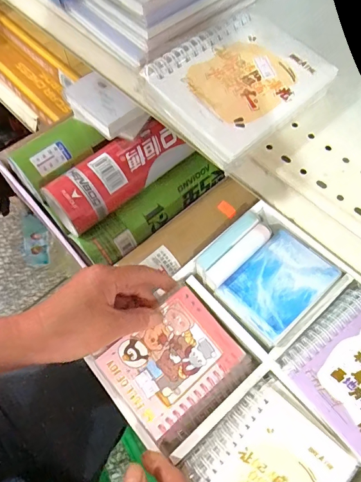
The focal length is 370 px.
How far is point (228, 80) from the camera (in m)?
0.25
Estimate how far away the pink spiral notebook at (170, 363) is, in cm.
34.2
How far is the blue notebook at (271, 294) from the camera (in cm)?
36.7
